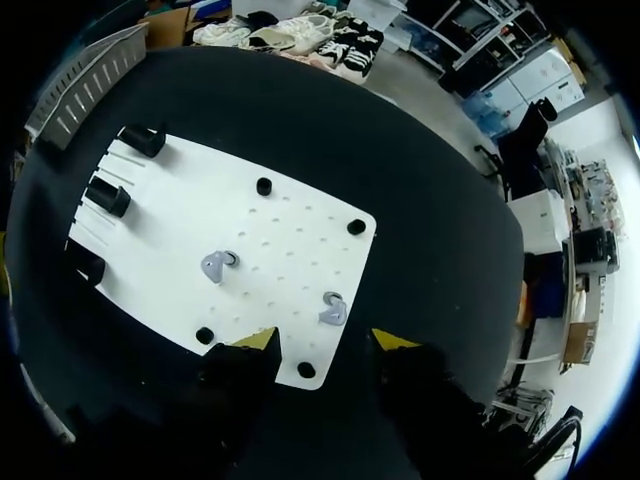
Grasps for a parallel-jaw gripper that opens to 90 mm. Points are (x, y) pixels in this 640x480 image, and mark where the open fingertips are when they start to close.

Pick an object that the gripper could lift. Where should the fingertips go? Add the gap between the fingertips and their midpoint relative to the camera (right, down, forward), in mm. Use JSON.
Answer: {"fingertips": [[315, 292], [333, 329]], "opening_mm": 31, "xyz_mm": [0, 44, 151]}

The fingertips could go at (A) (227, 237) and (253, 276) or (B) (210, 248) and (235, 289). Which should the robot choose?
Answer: B

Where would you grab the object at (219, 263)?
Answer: [[203, 249], [244, 280]]

